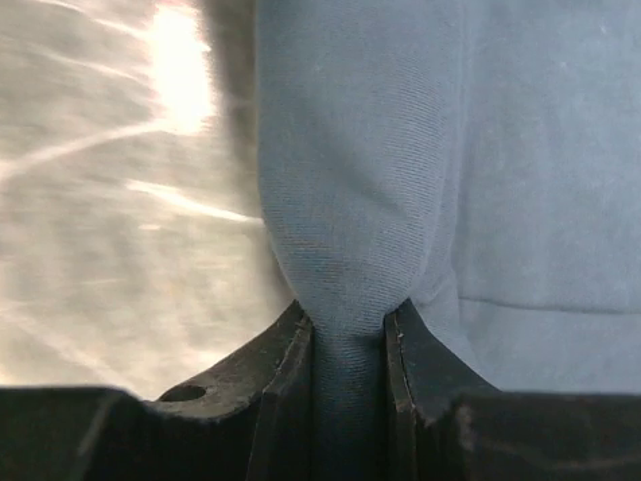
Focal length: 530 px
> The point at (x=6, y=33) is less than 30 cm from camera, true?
yes
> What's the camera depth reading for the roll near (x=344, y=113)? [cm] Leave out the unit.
11.4
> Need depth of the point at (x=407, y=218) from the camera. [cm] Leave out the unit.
11.8
